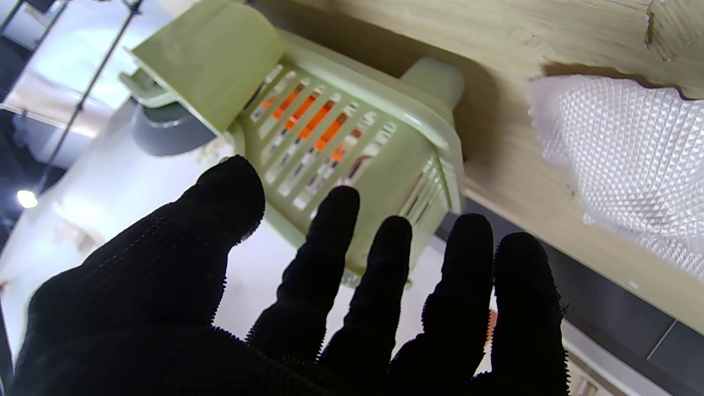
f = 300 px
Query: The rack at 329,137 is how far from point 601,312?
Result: 50.4 centimetres.
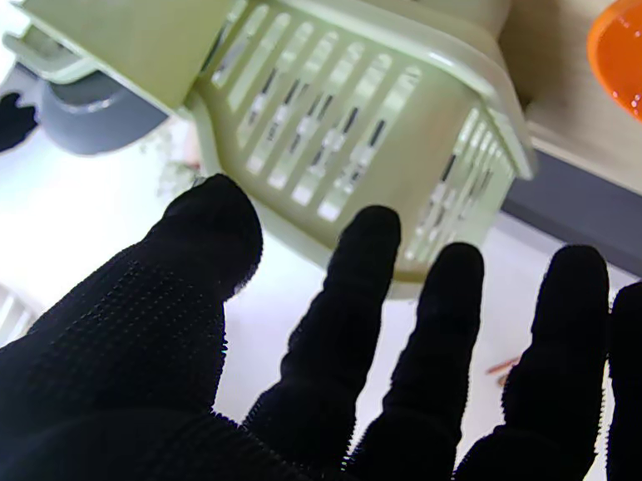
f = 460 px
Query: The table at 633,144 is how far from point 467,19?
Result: 22.7 centimetres.
